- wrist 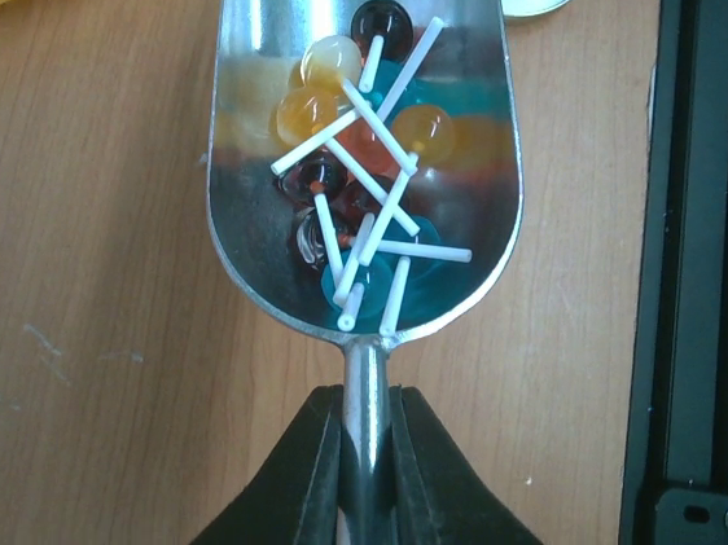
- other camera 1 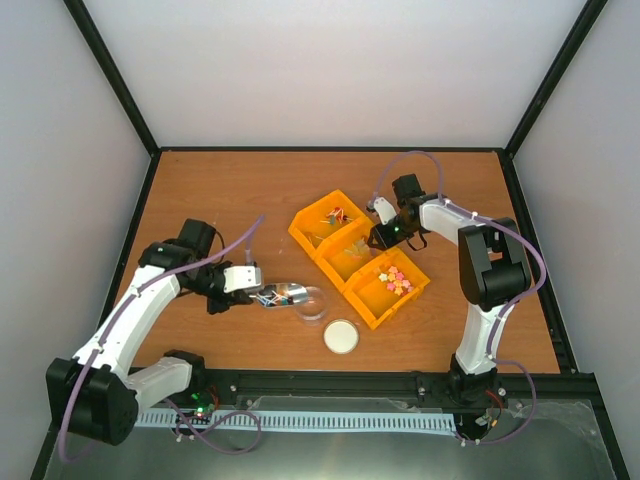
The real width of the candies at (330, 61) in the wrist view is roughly 1.9cm.
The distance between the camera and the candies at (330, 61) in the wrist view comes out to 15.8cm.
